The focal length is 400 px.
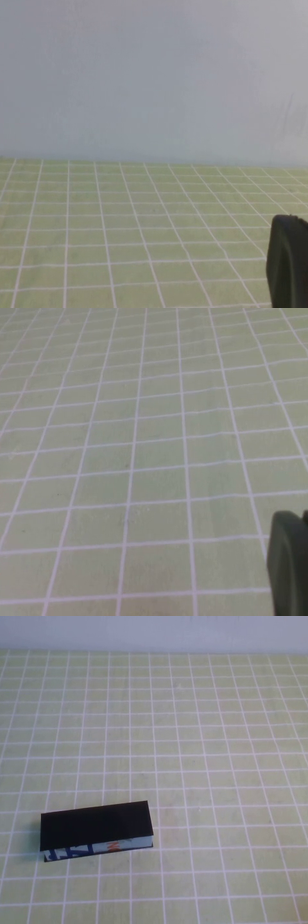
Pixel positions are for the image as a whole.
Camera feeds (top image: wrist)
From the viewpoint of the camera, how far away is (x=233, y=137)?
0.843 metres

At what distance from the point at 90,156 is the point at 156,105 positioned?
16.7cm

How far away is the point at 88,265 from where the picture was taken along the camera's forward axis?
0.470m

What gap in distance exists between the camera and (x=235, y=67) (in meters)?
0.782

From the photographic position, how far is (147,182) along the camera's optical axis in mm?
730

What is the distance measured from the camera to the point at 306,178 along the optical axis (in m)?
0.840

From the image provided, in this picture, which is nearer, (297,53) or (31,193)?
(31,193)

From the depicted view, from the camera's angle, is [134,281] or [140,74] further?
[140,74]

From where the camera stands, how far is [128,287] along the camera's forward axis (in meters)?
0.436

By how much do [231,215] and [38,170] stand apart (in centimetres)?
35.3

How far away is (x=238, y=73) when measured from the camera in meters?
0.788

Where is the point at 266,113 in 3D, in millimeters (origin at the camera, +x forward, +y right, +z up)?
(833, 231, 84)

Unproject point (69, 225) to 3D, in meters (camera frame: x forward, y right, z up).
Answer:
(0.553, -0.117, -0.099)

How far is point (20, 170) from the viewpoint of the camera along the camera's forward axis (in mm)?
725

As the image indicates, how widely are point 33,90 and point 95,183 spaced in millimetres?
207

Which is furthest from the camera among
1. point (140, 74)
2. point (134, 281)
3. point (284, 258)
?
point (140, 74)

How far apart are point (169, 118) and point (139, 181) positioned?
0.150 m
